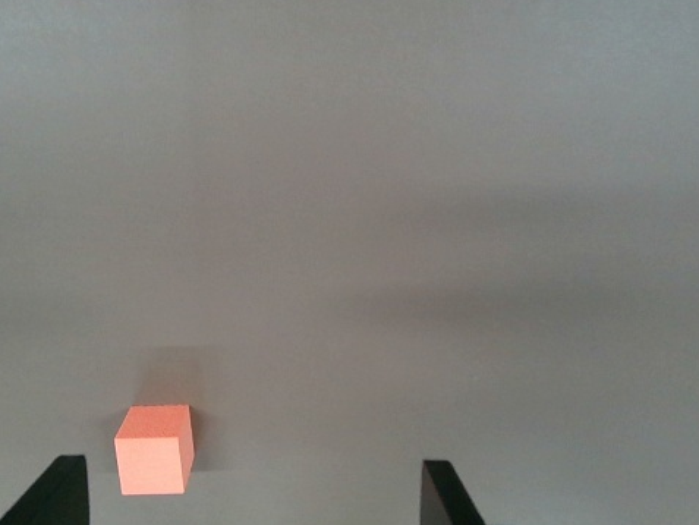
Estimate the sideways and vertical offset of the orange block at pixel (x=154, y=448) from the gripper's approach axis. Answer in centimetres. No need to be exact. It's 12 cm left and 15 cm down in the gripper's frame.
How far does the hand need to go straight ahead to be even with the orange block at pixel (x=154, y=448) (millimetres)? The orange block at pixel (x=154, y=448): 350 mm.
